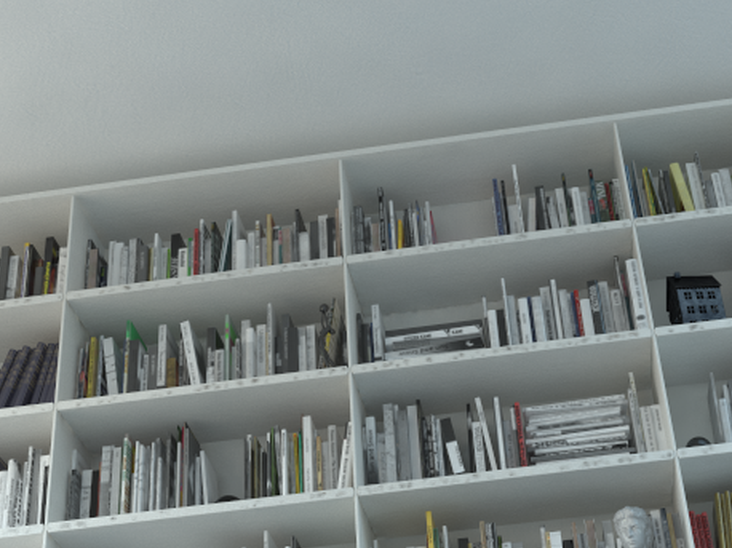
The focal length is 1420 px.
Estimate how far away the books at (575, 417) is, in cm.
398.2
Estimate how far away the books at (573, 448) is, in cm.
393.0
